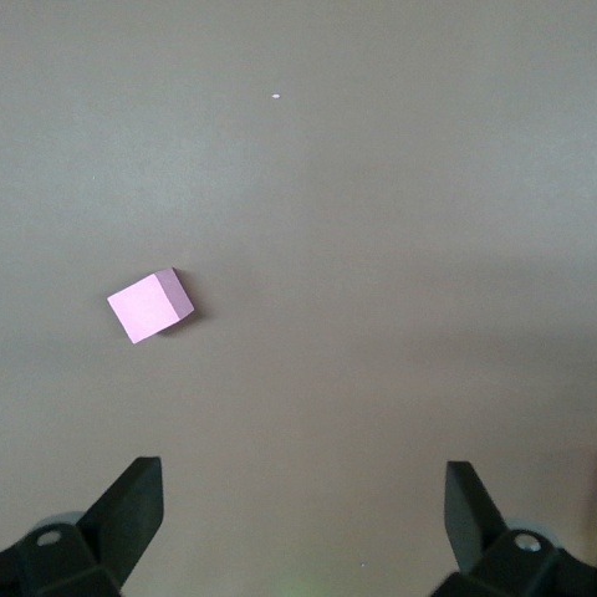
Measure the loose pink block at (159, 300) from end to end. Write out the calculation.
Real size: about 8.1 cm
Edges: (120, 322), (183, 288)
Size in the image = sqrt((183 - 120)^2 + (322 - 288)^2) = 72 px
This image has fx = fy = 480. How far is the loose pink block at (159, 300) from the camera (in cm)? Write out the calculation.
Distance = focal length * real size / size in the image = 480 * 8.1 / 72 = 54.0 cm
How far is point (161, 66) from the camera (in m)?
0.54
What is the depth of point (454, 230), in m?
0.58
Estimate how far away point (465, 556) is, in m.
0.13
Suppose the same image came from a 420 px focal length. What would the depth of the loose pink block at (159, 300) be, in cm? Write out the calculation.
Distance = focal length * real size / size in the image = 420 * 8.1 / 72 = 47.2 cm
